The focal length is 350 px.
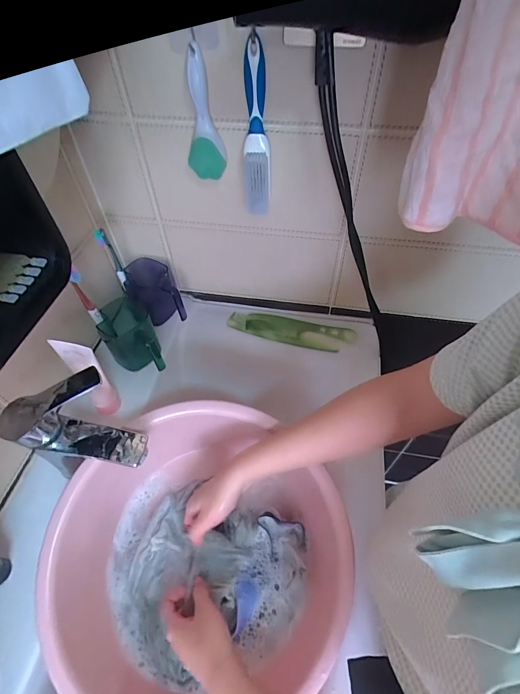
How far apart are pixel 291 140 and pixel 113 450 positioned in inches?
17.52

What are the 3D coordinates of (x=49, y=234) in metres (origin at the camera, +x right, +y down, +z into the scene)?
(-0.202, -0.108, 0.335)

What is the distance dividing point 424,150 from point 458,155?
0.076 feet

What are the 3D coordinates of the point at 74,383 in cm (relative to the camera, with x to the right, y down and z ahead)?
(-20.8, 4.1, 39.2)

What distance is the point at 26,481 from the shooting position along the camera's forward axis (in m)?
0.484

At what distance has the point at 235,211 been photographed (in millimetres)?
538

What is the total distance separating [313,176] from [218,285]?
27.0 cm

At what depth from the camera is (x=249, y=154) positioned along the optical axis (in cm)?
44.8

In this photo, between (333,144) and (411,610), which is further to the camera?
(333,144)

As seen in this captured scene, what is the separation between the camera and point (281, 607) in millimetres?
445

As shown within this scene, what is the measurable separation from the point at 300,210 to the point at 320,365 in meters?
0.272

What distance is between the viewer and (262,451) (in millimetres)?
405

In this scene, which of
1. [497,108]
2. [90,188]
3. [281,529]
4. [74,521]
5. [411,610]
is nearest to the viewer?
[497,108]

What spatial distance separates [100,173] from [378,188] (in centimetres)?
41.3

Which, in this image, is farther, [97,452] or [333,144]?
[333,144]

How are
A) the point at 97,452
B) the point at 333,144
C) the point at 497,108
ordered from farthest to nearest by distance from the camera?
the point at 333,144
the point at 97,452
the point at 497,108

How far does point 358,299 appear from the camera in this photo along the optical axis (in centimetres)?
64.0

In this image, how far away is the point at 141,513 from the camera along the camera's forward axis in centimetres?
52.4

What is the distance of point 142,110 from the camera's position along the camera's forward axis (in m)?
0.460

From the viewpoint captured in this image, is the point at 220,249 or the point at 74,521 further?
the point at 74,521

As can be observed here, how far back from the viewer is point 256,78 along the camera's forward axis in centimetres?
41.5

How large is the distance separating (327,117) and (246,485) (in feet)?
1.473

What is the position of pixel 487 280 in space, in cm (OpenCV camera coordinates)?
(36.7, -10.7, 56.4)
